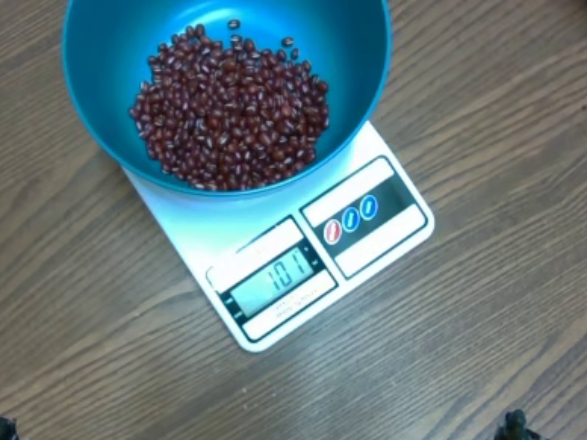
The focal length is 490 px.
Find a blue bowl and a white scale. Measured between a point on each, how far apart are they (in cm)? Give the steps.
Blue bowl: at (339, 29), depth ≈ 29.2 cm
White scale: at (282, 248), depth ≈ 31.5 cm
Gap in the image plane ≈ 13.4 cm
Depth gap = 31.5 - 29.2 = 2.3 cm
Distance = √(gap in the image plane² + depth gap²) = √(13.4² + 2.3²) = 13.6 cm
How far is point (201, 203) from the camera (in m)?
0.316
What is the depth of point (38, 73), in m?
0.356
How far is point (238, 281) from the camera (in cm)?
31.4
